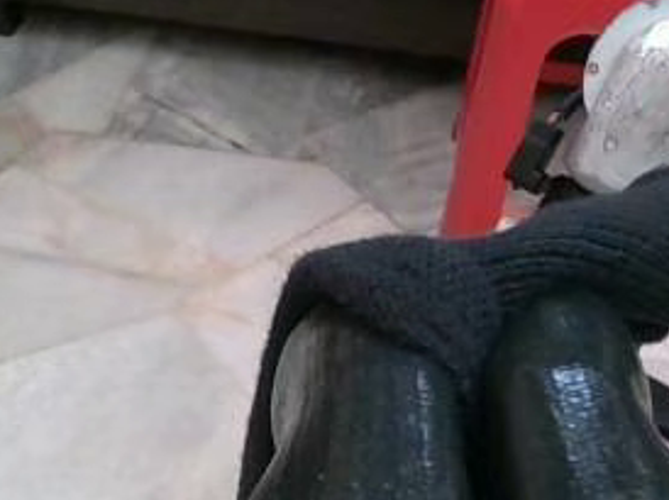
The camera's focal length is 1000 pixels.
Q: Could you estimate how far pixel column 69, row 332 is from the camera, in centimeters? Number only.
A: 117.6
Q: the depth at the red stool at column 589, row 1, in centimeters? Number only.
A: 93.0
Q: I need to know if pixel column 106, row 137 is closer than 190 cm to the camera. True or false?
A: True.
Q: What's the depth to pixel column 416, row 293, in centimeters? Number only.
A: 8.3
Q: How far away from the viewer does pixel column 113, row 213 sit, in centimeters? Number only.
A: 131.9
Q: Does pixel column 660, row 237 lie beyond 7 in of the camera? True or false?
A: False.
